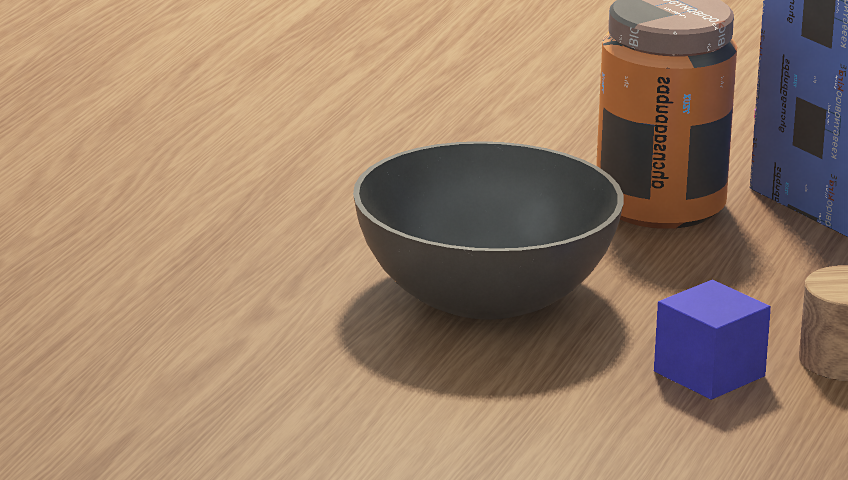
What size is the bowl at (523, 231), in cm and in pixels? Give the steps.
Actual size ≈ 12.6 cm
Edges: (359, 224), (613, 236)
Apparent size = √((613 − 359)² + (236 − 224)²) = 254 px
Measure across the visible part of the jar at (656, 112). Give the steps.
Actual size ≈ 7.1 cm
Edges: (599, 110), (732, 116)
Apparent size = √((732 − 599)² + (116 − 110)²) = 133 px
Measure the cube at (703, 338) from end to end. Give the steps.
Actual size ≈ 5.3 cm
Edges: (656, 335), (767, 344)
Apparent size = √((767 − 656)² + (344 − 335)²) = 111 px
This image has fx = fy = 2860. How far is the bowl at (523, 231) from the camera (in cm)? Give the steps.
Depth = focal length × actual size ÷ apparent size = 2860 × 12.6 ÷ 254 = 141.9 cm
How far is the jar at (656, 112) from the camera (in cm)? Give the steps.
Depth = focal length × actual size ÷ apparent size = 2860 × 7.1 ÷ 133 = 152.7 cm
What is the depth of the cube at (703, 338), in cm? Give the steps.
Depth = focal length × actual size ÷ apparent size = 2860 × 5.3 ÷ 111 = 136.6 cm
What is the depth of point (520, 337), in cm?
142.0
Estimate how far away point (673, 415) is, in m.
1.35
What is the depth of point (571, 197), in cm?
148.6
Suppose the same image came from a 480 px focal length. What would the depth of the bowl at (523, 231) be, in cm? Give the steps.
Depth = focal length × actual size ÷ apparent size = 480 × 12.6 ÷ 254 = 23.8 cm
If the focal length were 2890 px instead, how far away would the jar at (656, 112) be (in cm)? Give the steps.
Depth = focal length × actual size ÷ apparent size = 2890 × 7.1 ÷ 133 = 154.3 cm
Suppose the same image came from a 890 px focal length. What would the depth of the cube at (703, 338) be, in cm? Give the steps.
Depth = focal length × actual size ÷ apparent size = 890 × 5.3 ÷ 111 = 42.5 cm
